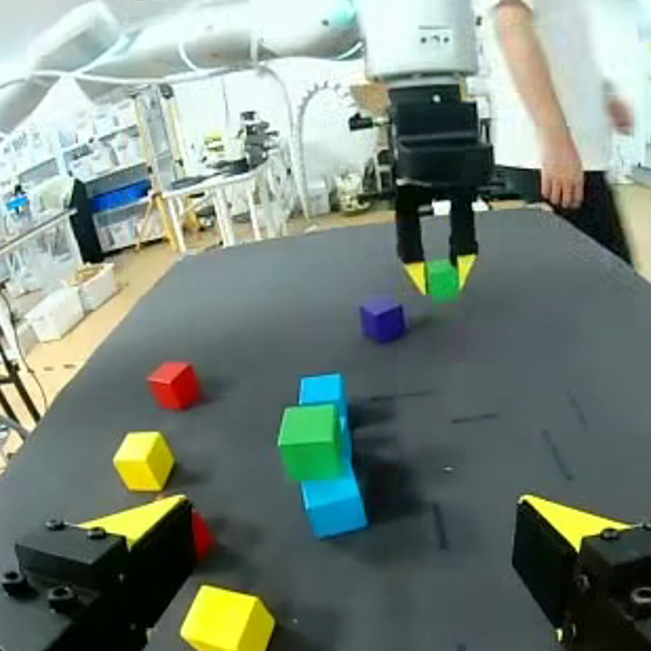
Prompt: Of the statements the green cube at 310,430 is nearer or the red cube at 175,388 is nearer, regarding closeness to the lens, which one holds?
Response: The green cube is nearer

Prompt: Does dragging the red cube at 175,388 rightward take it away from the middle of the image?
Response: No

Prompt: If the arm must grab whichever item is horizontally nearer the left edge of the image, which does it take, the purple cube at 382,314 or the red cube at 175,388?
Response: The red cube

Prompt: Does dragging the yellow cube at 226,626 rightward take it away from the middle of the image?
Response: No

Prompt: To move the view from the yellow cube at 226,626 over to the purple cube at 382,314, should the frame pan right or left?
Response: Right

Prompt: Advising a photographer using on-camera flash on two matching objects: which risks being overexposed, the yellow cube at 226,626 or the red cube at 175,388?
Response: The yellow cube

